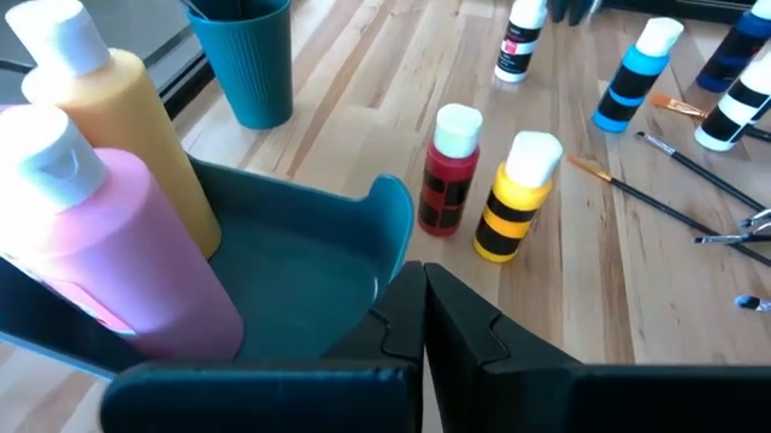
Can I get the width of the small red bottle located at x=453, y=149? The physical width of the small red bottle located at x=453, y=149 comes out to 3.1 cm.
